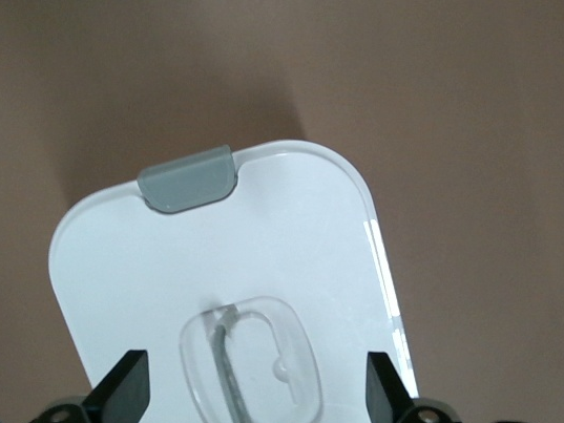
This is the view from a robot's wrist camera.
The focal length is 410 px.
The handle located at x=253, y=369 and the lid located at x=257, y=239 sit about 102 millimeters from each other.
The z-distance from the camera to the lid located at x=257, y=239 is 284 millimeters.
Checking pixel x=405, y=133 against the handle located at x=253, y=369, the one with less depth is the handle located at x=253, y=369.
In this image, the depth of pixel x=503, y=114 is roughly 438 millimeters.
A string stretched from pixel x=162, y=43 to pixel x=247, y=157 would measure 208 millimeters.
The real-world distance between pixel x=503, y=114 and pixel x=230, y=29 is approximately 301 millimeters.
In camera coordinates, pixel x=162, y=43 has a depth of 407 millimeters.
